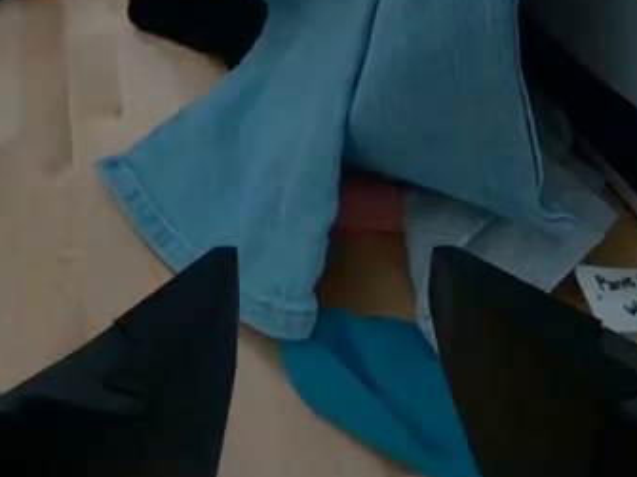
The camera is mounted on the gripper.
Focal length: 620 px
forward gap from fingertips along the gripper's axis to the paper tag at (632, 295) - 16.8cm
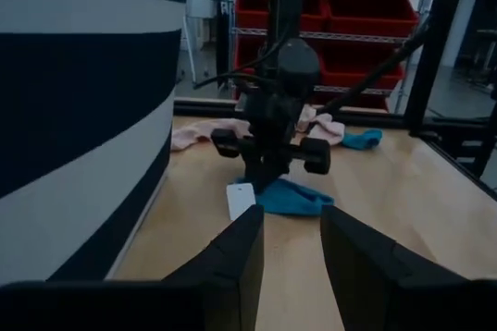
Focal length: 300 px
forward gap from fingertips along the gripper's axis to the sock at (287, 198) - 27.9cm
